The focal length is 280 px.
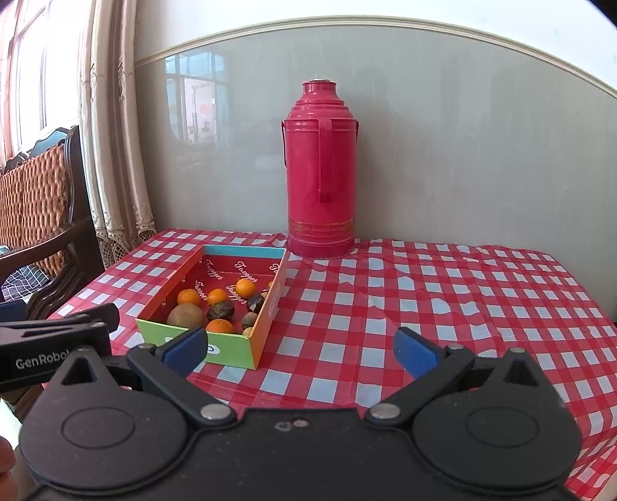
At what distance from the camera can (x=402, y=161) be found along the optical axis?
600 millimetres

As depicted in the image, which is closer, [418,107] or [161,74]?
[418,107]

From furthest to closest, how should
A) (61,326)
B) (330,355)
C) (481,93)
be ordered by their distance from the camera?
(481,93)
(330,355)
(61,326)

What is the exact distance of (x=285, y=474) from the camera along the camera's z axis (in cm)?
4.0

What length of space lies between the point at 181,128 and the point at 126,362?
2.526 ft

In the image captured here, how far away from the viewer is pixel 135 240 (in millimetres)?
757

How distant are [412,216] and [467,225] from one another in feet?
0.48

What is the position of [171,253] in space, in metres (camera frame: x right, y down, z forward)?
(-0.307, -0.022, 0.626)

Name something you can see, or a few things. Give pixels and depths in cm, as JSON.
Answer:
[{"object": "red-white tablecloth", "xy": [443, 300], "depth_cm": 43.6}]

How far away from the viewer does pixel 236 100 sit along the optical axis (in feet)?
2.02

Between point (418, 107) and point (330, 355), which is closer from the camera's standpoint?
point (330, 355)

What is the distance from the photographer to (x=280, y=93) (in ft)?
1.94

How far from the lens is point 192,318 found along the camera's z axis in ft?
1.18

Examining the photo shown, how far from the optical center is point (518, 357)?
7.2cm

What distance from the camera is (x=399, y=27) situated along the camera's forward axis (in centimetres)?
45.7

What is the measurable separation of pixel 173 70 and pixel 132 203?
0.40 m

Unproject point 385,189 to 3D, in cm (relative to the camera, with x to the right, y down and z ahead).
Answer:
(19.5, -17.1, 63.8)

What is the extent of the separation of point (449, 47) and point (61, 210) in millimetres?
1187
